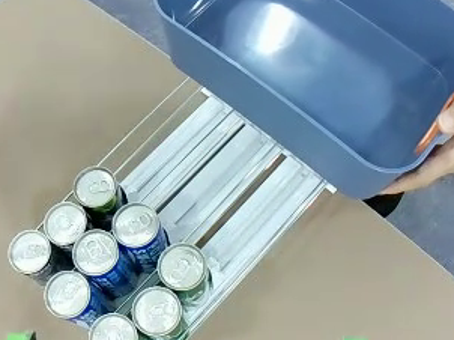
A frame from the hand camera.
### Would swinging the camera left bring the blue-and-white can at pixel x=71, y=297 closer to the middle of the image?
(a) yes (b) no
a

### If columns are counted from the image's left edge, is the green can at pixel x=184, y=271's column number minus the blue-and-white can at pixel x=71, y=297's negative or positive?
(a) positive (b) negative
a

